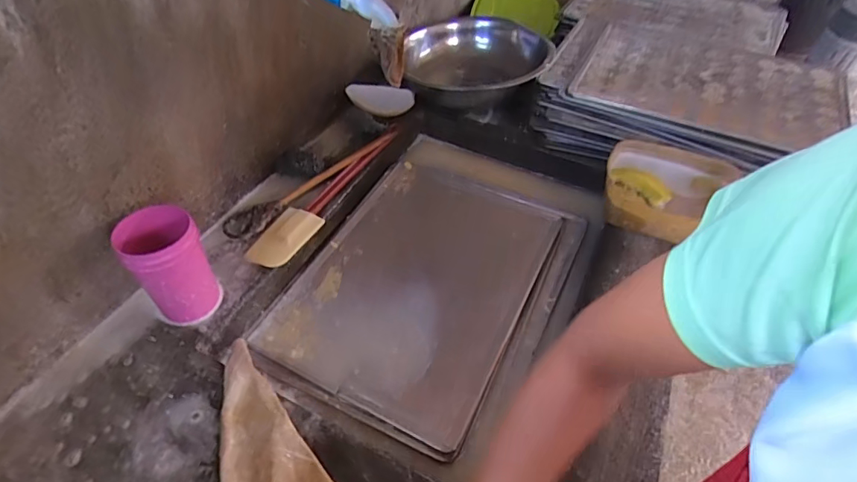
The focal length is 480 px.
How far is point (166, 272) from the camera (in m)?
0.573
